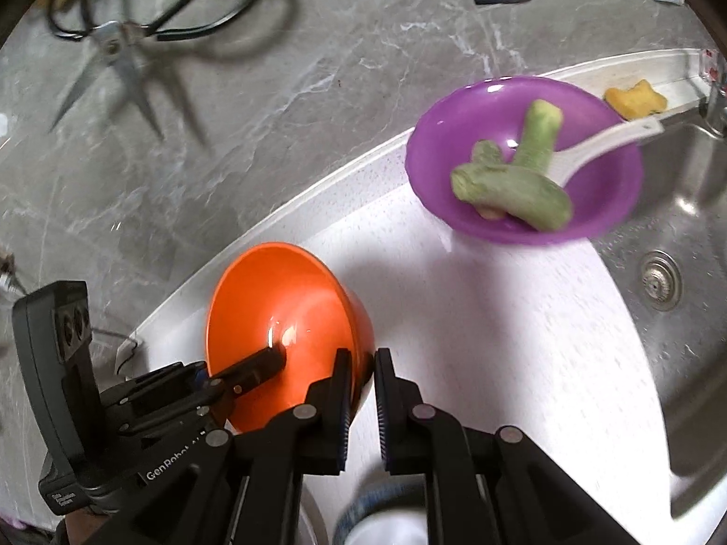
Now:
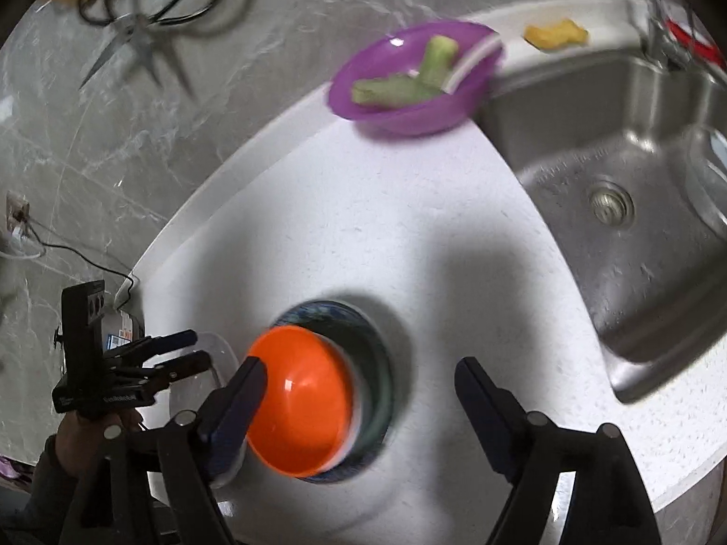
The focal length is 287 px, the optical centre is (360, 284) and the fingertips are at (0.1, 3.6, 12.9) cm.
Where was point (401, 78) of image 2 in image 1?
[517, 167]
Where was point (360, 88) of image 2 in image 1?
[468, 177]
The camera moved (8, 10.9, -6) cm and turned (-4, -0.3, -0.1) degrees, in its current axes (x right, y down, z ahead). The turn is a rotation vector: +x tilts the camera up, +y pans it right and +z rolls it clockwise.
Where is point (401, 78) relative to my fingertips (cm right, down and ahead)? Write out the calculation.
In image 1: (517, 167)
Lens distortion: too large to triangulate
Estimated depth ≈ 22.9 cm
Right of the camera ≈ 4.1 cm
Down from the camera ≈ -20.4 cm
From the fingertips = (right, down, depth) - fingertips = (4.1, -20.4, 22.9) - (0.1, 3.6, 12.9) = (4.0, -24.0, 10.0) cm
Between the fingers? no
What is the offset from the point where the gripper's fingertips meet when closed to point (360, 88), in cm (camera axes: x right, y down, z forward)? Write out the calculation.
In image 1: (468, 177)
Lens distortion: too large to triangulate
Estimated depth ≈ 23.5 cm
Right of the camera ≈ 0.0 cm
Down from the camera ≈ -19.4 cm
From the fingertips = (right, down, depth) - fingertips = (0.0, -19.4, 23.5) - (0.1, 3.6, 12.9) = (-0.1, -23.0, 10.6) cm
Between the fingers? no
